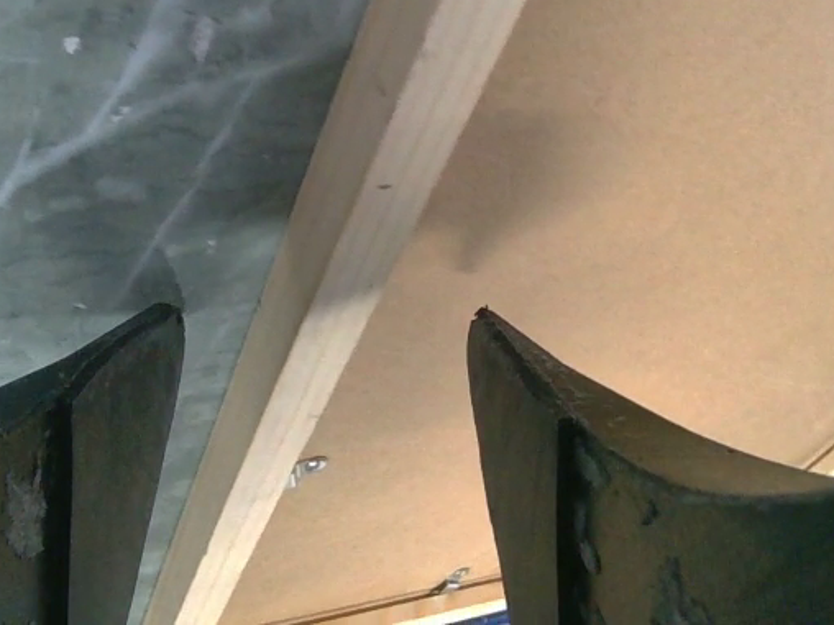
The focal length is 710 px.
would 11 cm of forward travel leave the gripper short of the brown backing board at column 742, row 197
No
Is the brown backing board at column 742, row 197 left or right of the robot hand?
right
